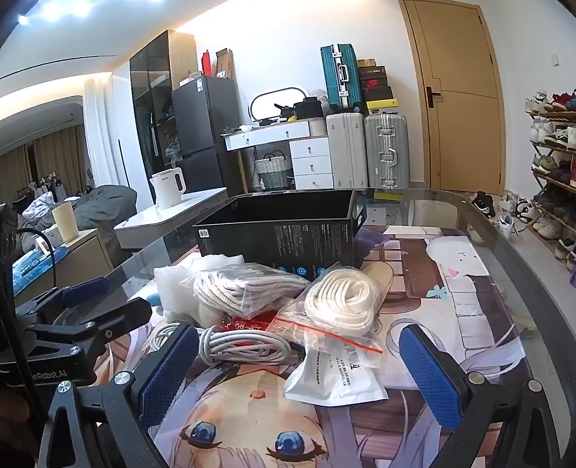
Prompt: What is the Euclidean distance between the point at (x=430, y=327) and the point at (x=383, y=213)?
A. 31 centimeters
B. 21 centimeters
C. 72 centimeters
D. 47 centimeters
Response: A. 31 centimeters

Prompt: How far away does the point at (x=430, y=327) sit from the point where this was shot?
A. 24 centimeters
B. 16 centimeters
Response: B. 16 centimeters

Prompt: What depth would a depth sensor at the camera report for the point at (x=361, y=427)?
A. 39 centimeters
B. 10 centimeters
C. 5 centimeters
D. 20 centimeters
Response: B. 10 centimeters

Prompt: what's the gap in depth from the point at (x=335, y=117) to the point at (x=278, y=65)
A. 57 centimeters
B. 99 centimeters
C. 19 centimeters
D. 33 centimeters
Response: D. 33 centimeters

